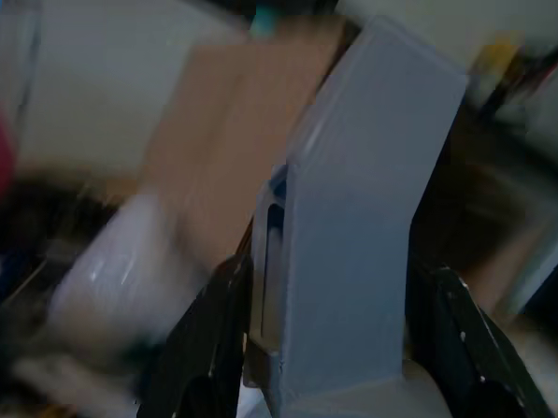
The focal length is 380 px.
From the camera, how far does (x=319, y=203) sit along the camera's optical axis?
0.248 ft

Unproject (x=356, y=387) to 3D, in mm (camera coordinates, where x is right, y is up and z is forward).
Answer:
(16, -36, 75)

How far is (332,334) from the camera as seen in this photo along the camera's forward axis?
7.4 centimetres

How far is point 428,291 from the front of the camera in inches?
3.21

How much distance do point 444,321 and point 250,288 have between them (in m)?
0.044

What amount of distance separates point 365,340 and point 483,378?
2.2 cm

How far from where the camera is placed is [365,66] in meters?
0.082

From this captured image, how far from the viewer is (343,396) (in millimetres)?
74

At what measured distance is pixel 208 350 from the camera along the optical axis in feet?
0.221

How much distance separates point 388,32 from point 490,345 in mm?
67

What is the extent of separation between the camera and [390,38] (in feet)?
0.271

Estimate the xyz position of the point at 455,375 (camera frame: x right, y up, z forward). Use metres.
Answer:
(0.033, -0.031, 0.070)

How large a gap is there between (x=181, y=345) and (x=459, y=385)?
5.1cm

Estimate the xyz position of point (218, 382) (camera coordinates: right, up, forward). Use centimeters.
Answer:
(-1.0, -3.0, 6.6)

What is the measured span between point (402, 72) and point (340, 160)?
0.027 metres

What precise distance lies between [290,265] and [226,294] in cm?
1.6

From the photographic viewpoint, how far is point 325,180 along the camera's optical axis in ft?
0.250

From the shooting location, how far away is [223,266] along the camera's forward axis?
0.302 feet
